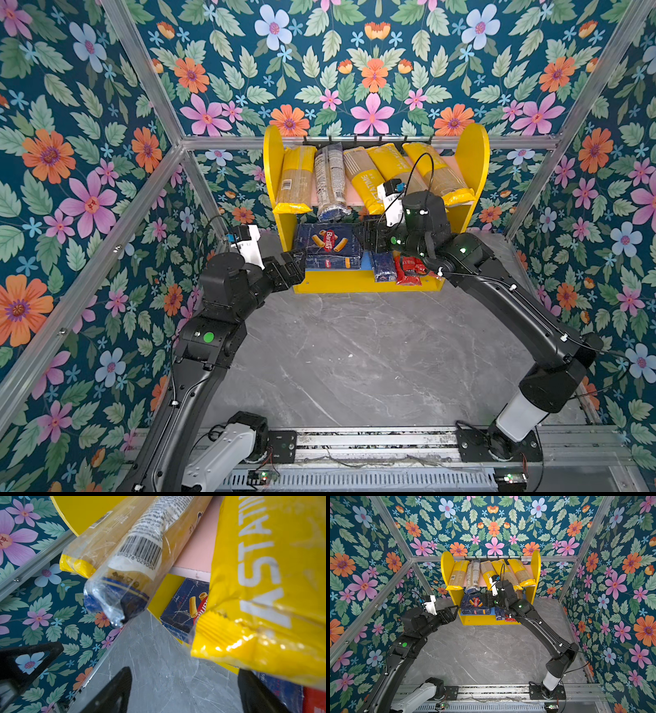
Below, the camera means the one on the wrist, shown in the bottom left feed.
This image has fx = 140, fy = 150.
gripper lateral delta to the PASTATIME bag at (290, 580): right: 39 mm
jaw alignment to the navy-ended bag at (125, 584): left: 39 mm, then up: 48 mm
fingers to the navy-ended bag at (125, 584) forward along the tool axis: 28 mm
